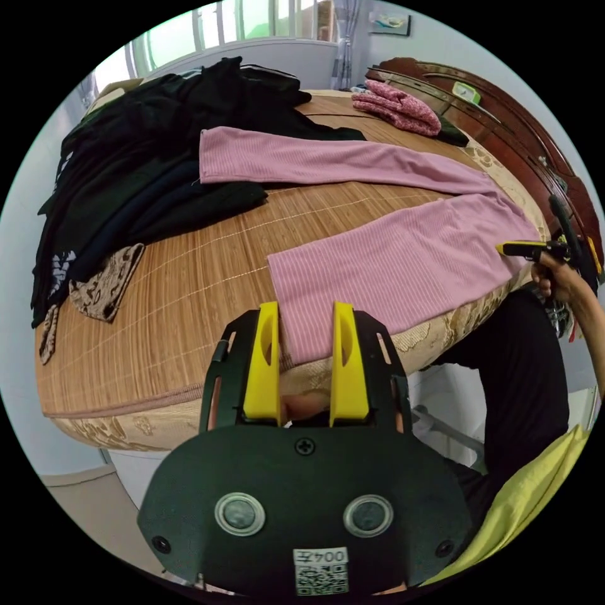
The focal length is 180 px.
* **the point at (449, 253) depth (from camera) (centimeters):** 27
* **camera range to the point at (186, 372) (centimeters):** 21
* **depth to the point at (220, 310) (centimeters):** 25
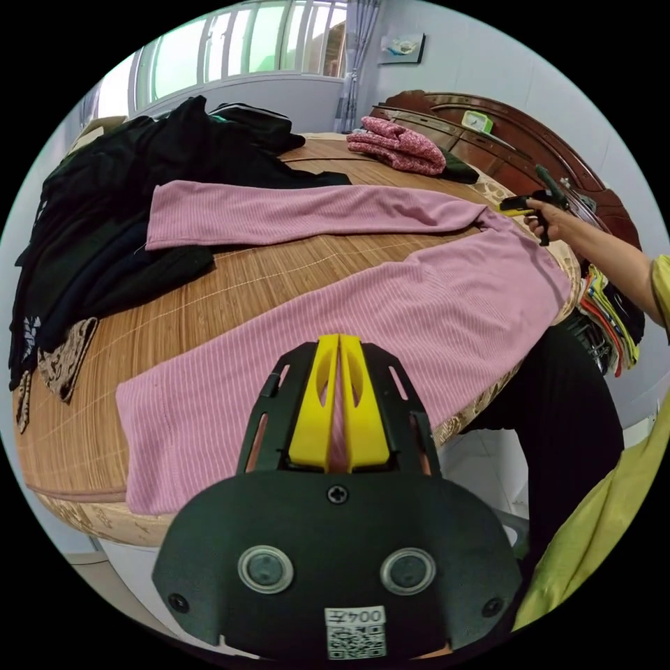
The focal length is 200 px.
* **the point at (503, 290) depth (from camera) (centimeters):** 34
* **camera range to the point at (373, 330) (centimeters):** 25
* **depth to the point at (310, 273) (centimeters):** 31
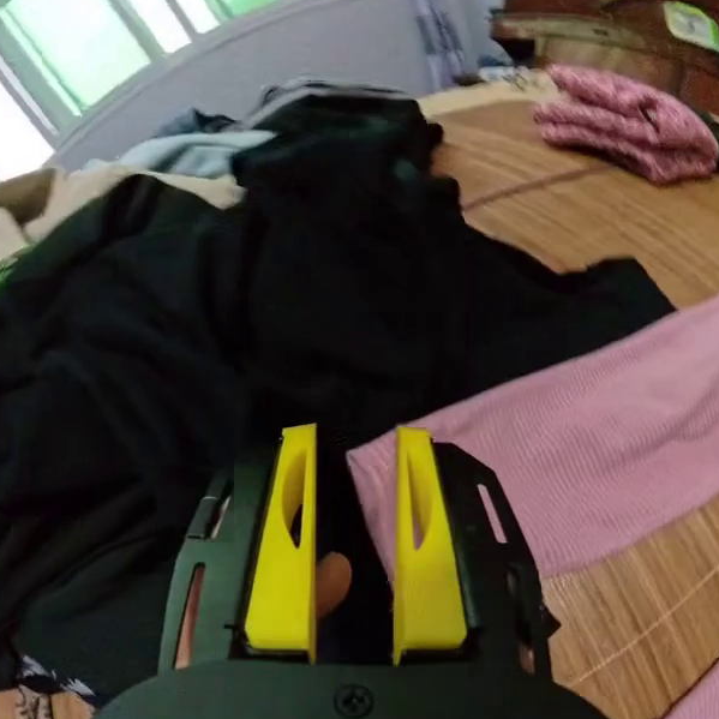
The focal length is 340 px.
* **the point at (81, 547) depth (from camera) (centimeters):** 21
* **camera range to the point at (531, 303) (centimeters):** 43
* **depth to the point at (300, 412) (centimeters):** 25
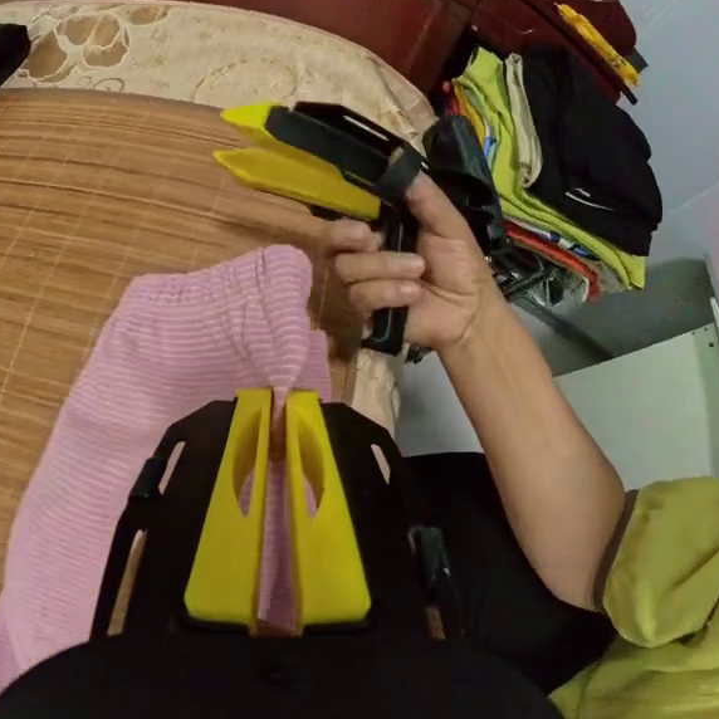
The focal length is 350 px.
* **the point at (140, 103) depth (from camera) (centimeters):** 57
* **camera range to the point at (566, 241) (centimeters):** 89
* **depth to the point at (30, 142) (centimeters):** 43
